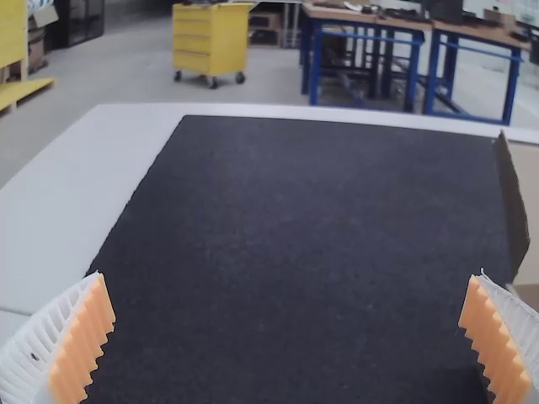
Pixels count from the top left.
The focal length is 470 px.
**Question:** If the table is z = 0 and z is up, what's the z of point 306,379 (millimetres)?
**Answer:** about 0 millimeters

